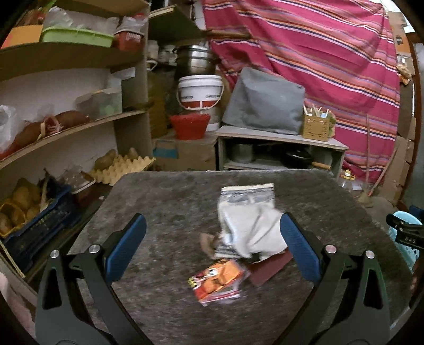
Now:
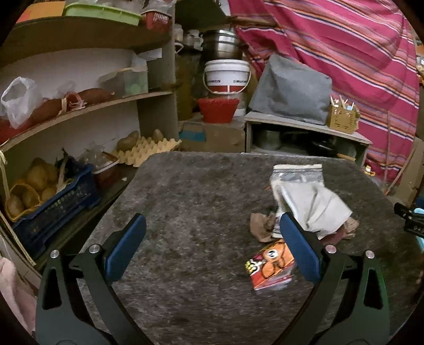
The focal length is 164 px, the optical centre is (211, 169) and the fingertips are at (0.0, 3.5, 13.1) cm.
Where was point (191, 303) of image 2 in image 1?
[147, 311]
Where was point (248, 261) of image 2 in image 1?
[190, 277]
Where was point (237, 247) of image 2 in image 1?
[190, 263]
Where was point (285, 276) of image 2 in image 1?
[231, 292]
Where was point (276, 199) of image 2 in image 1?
[221, 220]
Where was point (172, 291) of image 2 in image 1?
[132, 299]
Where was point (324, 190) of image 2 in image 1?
[269, 212]
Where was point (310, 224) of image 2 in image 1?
[250, 246]
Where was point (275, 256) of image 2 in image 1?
[215, 274]
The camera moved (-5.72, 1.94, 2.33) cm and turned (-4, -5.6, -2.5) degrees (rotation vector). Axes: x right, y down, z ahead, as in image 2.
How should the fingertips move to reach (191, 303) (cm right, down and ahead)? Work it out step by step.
Same point in image 1: (147, 311)
Lens distortion: too large to triangulate
Depth ≈ 14.5 cm
Right of the camera ≈ -2.4 cm
Down from the camera ≈ 16.0 cm
From the fingertips = (right, down, depth) - fingertips = (-2.4, 16.0, 14.5) - (0.0, 3.5, 13.1) = (-2.4, 12.5, 1.4) cm
Is that point where the fingertips would close? no
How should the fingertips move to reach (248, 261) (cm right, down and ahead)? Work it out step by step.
Same point in image 1: (190, 277)
Lens distortion: too large to triangulate
Depth ≈ 16.4 cm
Right of the camera ≈ 4.2 cm
Down from the camera ≈ 10.6 cm
From the fingertips = (right, down, depth) - fingertips = (4.2, 10.6, 16.4) - (0.0, 3.5, 13.1) = (4.2, 7.1, 3.3) cm
Is that point where the fingertips would close? no
